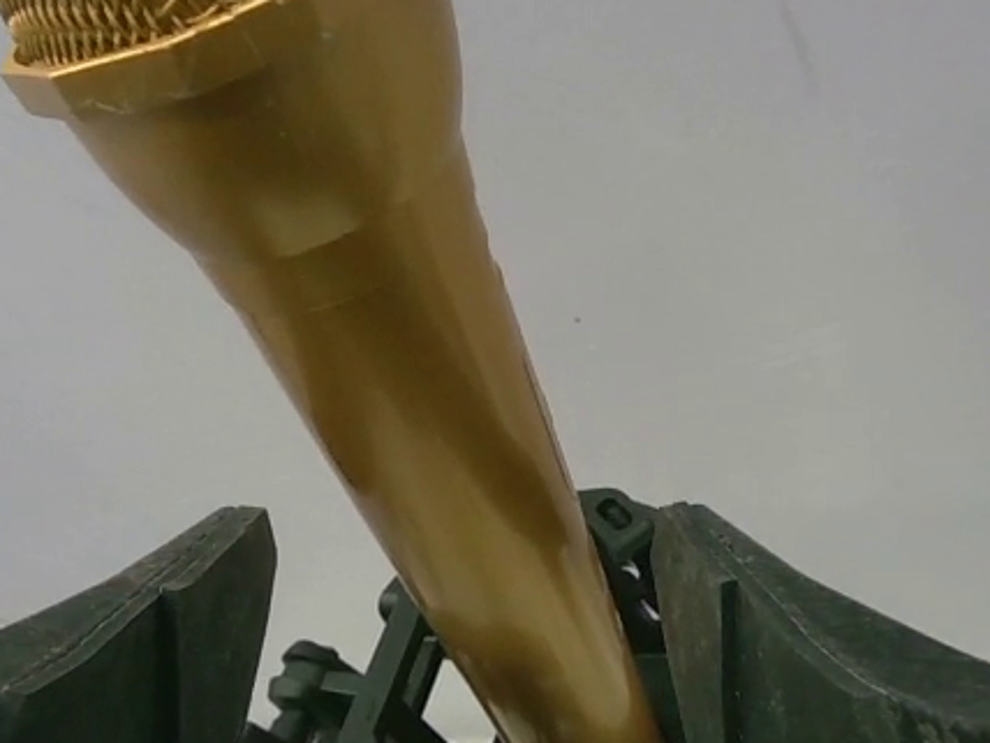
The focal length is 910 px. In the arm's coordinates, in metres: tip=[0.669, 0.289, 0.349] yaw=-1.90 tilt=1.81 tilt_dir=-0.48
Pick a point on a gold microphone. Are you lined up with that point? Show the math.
Gold microphone: pixel (227, 17)
Spot straight below the gripper: (616, 701)
Error right in the image ≈ 0.032 m (as if seen from straight overhead; perspective puts the point's pixel left of the landing spot)
Error up in the image ≈ -0.030 m (as if seen from straight overhead; perspective puts the point's pixel above the landing spot)
Image right, in the arm's axes = (cos(yaw), sin(yaw)) = (cos(-1.90), sin(-1.90)) = (-0.323, -0.946)
Image up, in the arm's axes = (-sin(yaw), cos(yaw)) = (0.946, -0.323)
Move = error right × image right + error up × image up = 0.032 × (-0.323, -0.946) + (-0.030) × (0.946, -0.323) = (-0.039, -0.021) m
Target = tip + move = (0.669, 0.289) + (-0.039, -0.021) = (0.630, 0.268) m
Distance to move = √((-0.039)² + (-0.021)²) = 0.044 m
Lined up (within 0.02 m)? 0.044 ≥ 0.02, so no
